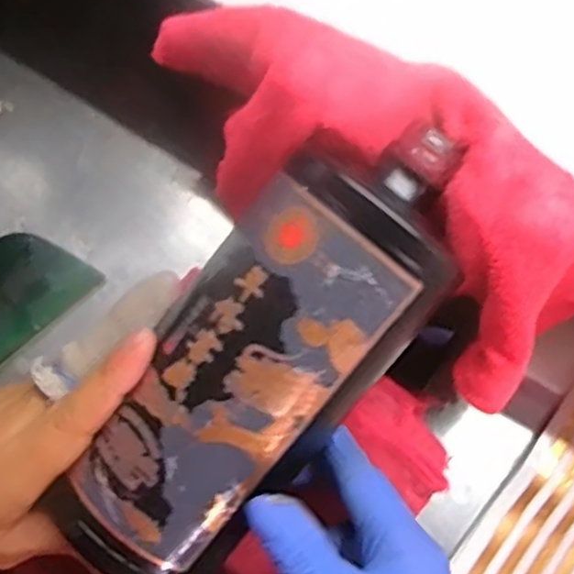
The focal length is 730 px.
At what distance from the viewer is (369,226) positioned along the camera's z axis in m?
0.262

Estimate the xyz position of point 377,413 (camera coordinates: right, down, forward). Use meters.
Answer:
(0.042, 0.060, 0.337)

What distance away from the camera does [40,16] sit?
1.542ft

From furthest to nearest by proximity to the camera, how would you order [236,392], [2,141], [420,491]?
[2,141] → [420,491] → [236,392]

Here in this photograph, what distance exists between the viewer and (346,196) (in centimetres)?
26.2

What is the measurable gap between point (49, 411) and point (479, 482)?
0.749 ft

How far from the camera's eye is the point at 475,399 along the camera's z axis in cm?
31.1

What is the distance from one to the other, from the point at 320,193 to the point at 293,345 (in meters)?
0.056

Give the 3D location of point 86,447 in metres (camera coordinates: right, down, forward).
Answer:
(-0.075, 0.060, 0.266)

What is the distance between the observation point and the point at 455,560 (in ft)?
1.188

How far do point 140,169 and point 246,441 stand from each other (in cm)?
21.5

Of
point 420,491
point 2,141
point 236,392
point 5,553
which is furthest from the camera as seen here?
point 2,141

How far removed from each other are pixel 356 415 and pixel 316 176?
0.128 meters

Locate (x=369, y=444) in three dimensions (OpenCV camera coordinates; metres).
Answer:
(0.039, 0.073, 0.334)

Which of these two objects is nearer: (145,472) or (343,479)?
(145,472)

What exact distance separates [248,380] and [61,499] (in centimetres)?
9.8

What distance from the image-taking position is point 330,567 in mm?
253

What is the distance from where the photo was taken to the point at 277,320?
0.245 meters

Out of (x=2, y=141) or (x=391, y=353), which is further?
(x=2, y=141)

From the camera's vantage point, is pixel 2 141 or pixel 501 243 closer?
pixel 501 243

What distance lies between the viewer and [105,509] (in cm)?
25.7

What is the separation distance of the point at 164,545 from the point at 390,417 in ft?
0.414

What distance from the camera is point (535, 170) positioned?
0.261m
